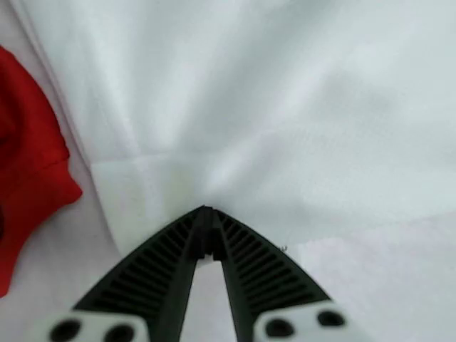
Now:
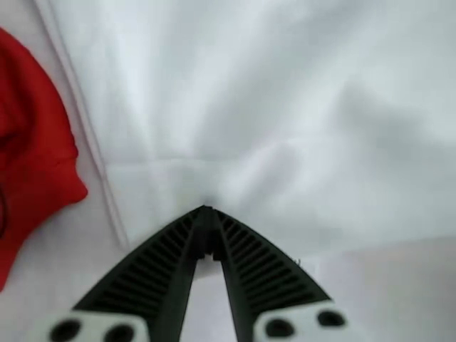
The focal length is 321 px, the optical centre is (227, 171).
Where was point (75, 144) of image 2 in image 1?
[66, 145]
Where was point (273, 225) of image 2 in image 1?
[265, 214]
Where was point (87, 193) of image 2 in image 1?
[81, 193]
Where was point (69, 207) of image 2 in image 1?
[64, 208]
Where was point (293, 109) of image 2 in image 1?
[275, 97]
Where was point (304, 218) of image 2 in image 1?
[295, 205]
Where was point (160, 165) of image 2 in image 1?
[149, 162]
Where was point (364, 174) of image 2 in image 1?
[351, 157]
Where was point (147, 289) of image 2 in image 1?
on the gripper
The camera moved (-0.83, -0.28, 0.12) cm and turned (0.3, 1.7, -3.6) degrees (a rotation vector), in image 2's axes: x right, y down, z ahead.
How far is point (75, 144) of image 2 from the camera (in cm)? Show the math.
In image 1: (66, 145)
Lens distortion: small
Without the rotation = (66, 145) rotated by (-0.3, -1.7, 3.6) degrees = (56, 136)
Shift in x = 56 - 75 = -19 px
Pixels from centre = 56 - 227 = -171 px
Depth = (focal length * move right - pixels from centre * move ahead) / shift = (321 * (-0.83) - (-171) * 0.12) / (-19) = (-266.43 - (-20.52)) / (-19) = -245.91 / (-19) = 12.9 cm
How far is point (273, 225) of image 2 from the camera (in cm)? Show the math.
In image 1: (265, 214)
Lens distortion: small
Without the rotation = (265, 214) rotated by (-0.3, -1.7, 3.6) degrees = (253, 218)
Shift in x = 253 - 273 = -20 px
Pixels from centre = 253 - 227 = 26 px
Depth = (focal length * move right - pixels from centre * move ahead) / shift = (321 * (-0.83) - 26 * 0.12) / (-20) = (-266.43 - 3.12) / (-20) = -269.55 / (-20) = 13.5 cm
